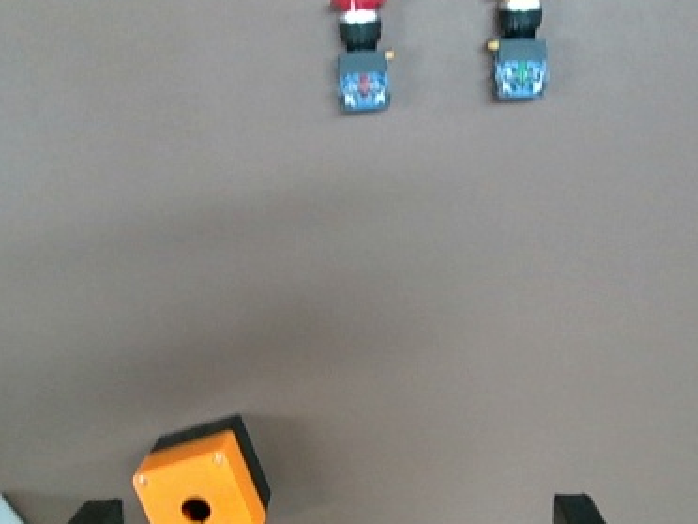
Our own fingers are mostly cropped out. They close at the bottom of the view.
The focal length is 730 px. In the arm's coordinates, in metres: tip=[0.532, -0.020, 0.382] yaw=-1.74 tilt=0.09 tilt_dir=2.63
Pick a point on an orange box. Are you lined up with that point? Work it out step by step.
Orange box: pixel (201, 485)
Where the gripper would land: (382, 222)
Error right in the picture ≈ -0.133 m
Error up in the picture ≈ -0.182 m
Picture right, in the arm's axes = (cos(yaw), sin(yaw)) = (cos(-1.74), sin(-1.74)) = (-0.168, -0.986)
Picture up, in the arm's axes = (-sin(yaw), cos(yaw)) = (0.986, -0.168)
Move = error right × picture right + error up × picture up = -0.133 × (-0.168, -0.986) + (-0.182) × (0.986, -0.168) = (-0.157, 0.162) m
Target = tip + move = (0.532, -0.020) + (-0.157, 0.162) = (0.375, 0.142) m
Distance to move = √((-0.157)² + 0.162²) = 0.226 m
Lined up (within 0.02 m)? 0.226 ≥ 0.02, so no
